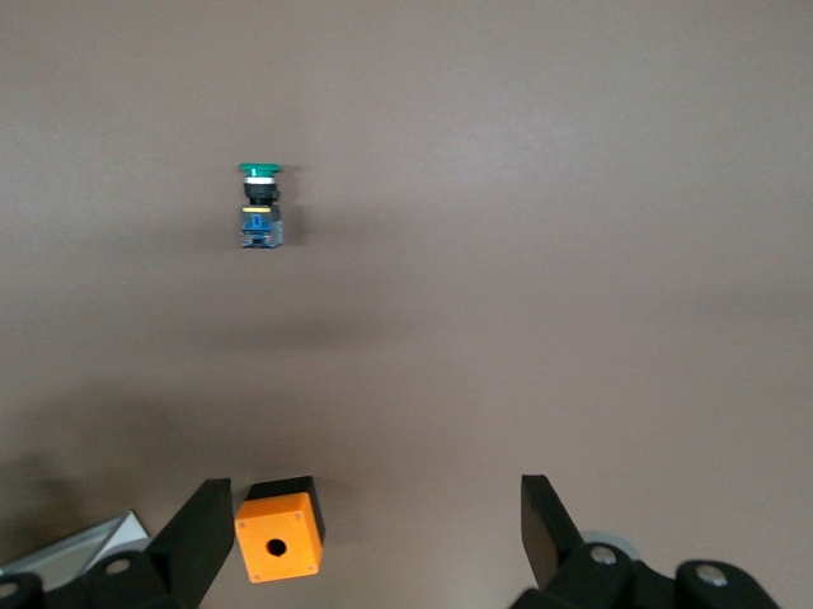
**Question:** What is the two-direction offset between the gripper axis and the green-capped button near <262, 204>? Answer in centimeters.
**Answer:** You'd move 12.3 cm left and 12.0 cm up.

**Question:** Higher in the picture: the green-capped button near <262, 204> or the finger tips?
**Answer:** In the picture, the green-capped button near <262, 204> appears higher than the finger tips.

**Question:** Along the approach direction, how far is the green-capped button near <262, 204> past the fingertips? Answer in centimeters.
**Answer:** Close to 31.0 cm.

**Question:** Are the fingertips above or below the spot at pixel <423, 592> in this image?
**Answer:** In the image, the fingertips are above the spot at pixel <423, 592>.

